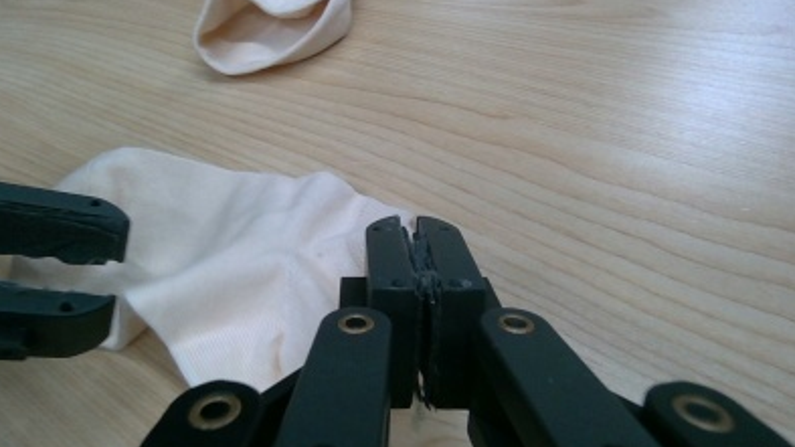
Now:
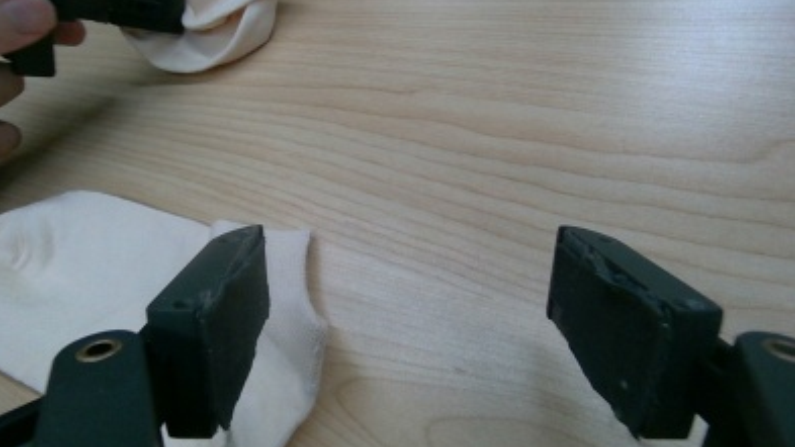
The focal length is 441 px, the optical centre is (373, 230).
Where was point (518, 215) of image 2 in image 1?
[629, 274]
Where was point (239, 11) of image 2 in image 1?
[324, 0]
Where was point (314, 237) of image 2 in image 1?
hidden
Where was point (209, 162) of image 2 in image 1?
[273, 161]
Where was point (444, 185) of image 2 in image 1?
[542, 226]
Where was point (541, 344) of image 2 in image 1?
hidden
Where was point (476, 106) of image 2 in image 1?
[577, 144]
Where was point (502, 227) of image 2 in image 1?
[610, 285]
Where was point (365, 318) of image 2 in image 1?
hidden
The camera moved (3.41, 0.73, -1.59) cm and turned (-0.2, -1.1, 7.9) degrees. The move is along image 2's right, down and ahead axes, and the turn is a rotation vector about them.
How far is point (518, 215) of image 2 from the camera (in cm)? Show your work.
In image 1: (629, 274)
Lens distortion: small
Corrected for the turn = (629, 274) rotated by (0.2, 1.1, -7.9) degrees = (644, 236)
Shift in x = 644 - 518 = 126 px
Pixels from centre = 644 - 373 = 271 px
Depth = (focal length * move right - pixels from centre * move ahead) / shift = (441 * 3.41 - 271 * (-1.59)) / 126 = (1503.81 - (-430.89)) / 126 = 1934.7 / 126 = 15.4 cm
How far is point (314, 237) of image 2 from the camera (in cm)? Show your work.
In image 1: hidden, so can't triangulate
Estimated depth: about 16.9 cm
